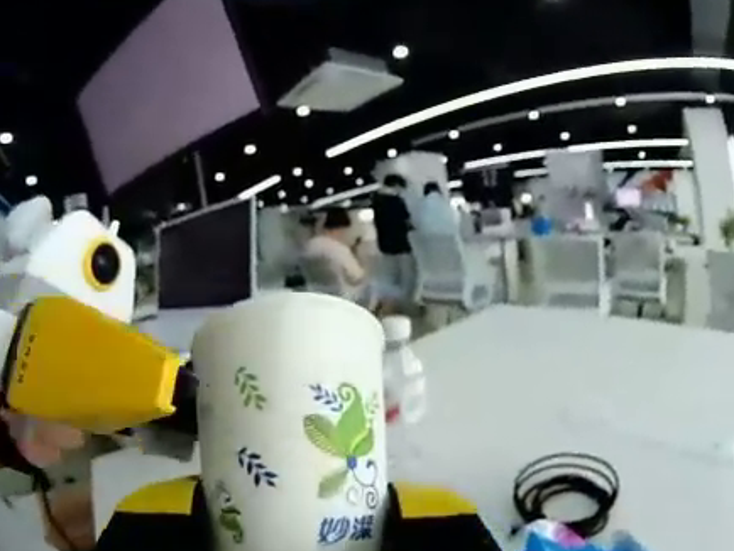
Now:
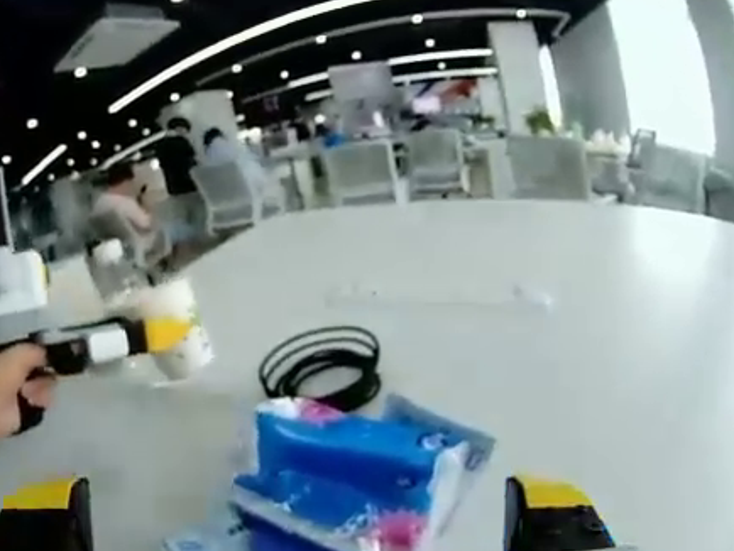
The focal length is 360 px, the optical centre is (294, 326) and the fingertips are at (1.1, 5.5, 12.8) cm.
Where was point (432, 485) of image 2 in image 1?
out of view
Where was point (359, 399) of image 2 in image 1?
[593, 529]
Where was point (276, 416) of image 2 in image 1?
[542, 537]
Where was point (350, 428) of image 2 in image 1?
out of view
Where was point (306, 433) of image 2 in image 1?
out of view
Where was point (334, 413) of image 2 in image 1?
[576, 539]
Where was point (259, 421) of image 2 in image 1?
[529, 539]
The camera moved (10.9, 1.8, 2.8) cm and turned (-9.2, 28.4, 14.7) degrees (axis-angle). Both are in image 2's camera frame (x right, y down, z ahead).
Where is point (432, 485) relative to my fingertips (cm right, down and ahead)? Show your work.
Match in image 1: out of view, so can't triangulate
Depth by eye: about 16.5 cm
Right of the camera: about 7.2 cm
Down from the camera: about 8.3 cm
From the fingertips = (right, down, depth) - fingertips = (7.2, 8.3, 16.5) - (1.1, 5.5, 12.8) = (6.1, 2.8, 3.7) cm
Between the fingers? no
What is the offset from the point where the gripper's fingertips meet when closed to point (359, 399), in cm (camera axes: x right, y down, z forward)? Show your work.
Match in image 1: (593, 529)
Lens distortion: too large to triangulate
Depth by eye: about 29.6 cm
Right of the camera: about 5.5 cm
Down from the camera: about 6.2 cm
From the fingertips = (right, down, depth) - fingertips = (5.5, 6.2, 29.6) - (1.1, 5.5, 12.8) = (4.4, 0.7, 16.8) cm
Between the fingers? no
